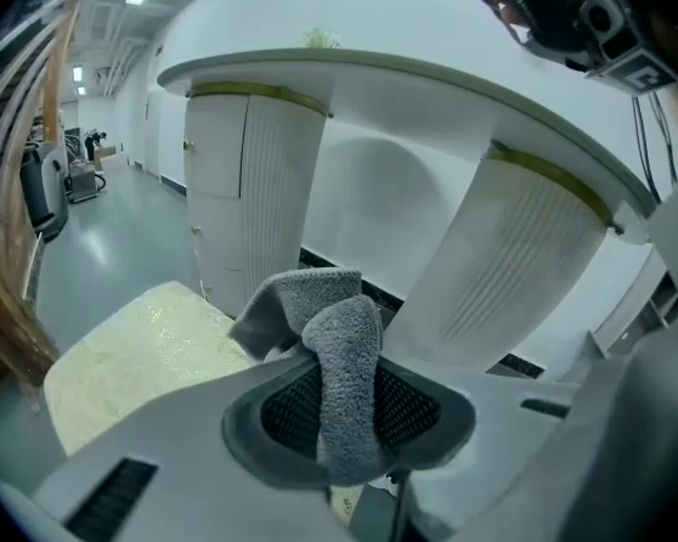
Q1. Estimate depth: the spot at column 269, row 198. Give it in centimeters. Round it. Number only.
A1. 41

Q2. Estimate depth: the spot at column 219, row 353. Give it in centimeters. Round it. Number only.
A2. 16

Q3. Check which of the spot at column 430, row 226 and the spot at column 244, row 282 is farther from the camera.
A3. spot at column 430, row 226

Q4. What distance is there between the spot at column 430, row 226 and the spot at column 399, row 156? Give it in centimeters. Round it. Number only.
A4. 30

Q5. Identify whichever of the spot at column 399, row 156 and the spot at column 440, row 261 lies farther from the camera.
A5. spot at column 399, row 156

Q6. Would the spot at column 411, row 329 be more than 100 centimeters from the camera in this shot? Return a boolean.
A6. false

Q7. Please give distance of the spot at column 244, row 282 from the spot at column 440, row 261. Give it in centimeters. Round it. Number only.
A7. 54

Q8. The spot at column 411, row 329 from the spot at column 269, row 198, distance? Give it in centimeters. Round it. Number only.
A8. 48

